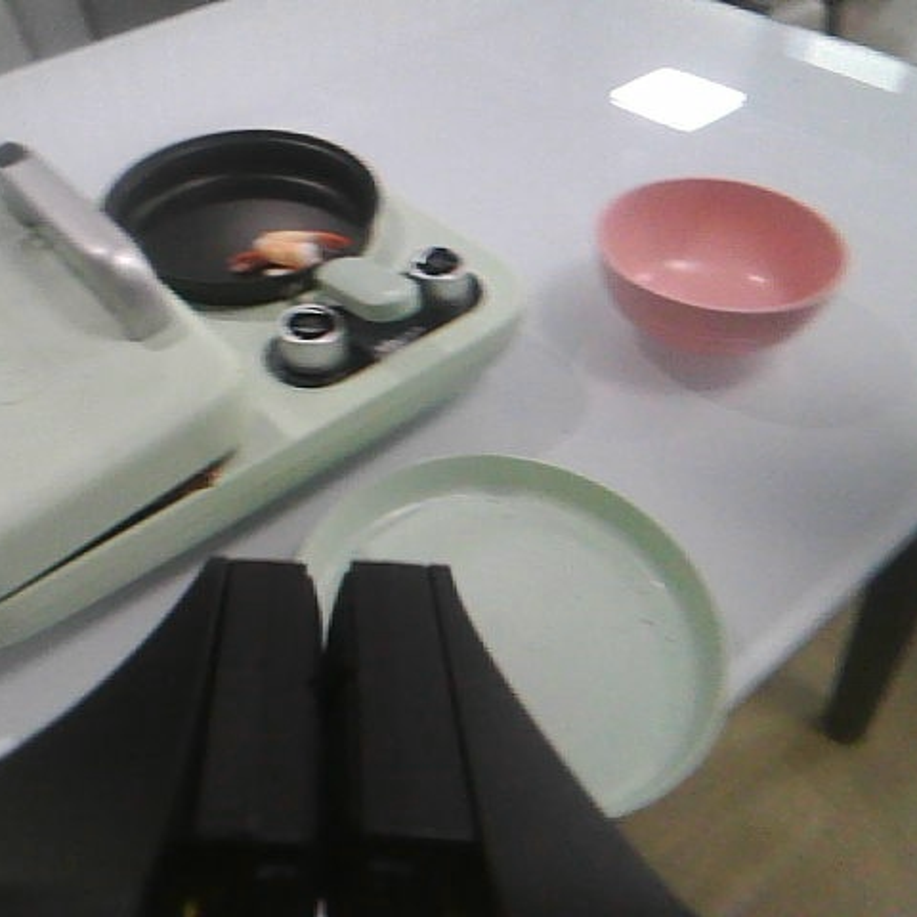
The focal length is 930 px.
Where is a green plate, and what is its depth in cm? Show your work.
Position in the image: (589, 606)
Edge pixels: (376, 481), (717, 729)
Apparent span = √((717 − 376)² + (729 − 481)²) = 422 px
Physical span ≈ 18.4 cm
Distance = focal length × physical span ÷ apparent span = 930 × 18.4 ÷ 422 = 40.5 cm
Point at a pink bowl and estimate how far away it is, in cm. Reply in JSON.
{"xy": [721, 266], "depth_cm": 57.9}
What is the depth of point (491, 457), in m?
0.471
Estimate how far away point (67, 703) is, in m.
0.412
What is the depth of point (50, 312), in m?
0.434
